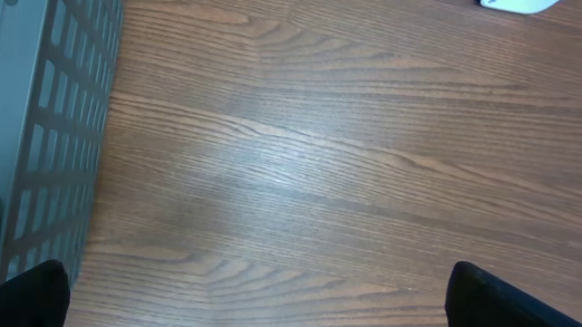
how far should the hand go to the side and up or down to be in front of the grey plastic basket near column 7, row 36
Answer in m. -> 0.117 to the left, 0.047 up
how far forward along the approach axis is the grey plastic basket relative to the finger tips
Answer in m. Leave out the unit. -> 0.107
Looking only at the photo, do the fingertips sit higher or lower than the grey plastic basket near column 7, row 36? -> lower
